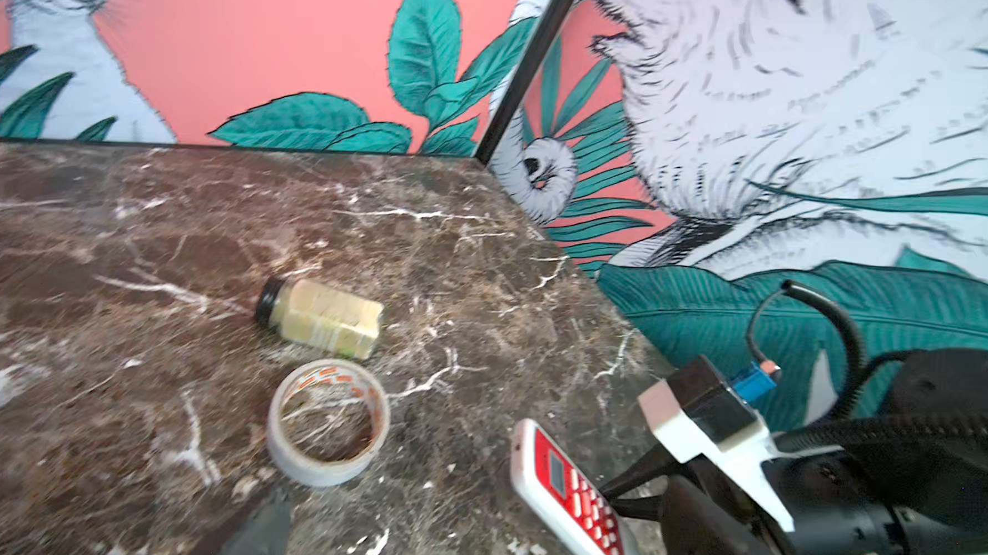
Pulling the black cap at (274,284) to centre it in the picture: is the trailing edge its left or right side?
left
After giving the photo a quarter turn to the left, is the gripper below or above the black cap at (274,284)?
above
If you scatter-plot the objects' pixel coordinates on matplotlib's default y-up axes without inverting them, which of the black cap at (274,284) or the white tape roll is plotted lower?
the black cap
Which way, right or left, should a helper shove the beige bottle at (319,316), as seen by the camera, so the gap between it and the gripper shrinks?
right
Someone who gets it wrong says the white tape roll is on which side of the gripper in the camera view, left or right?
right
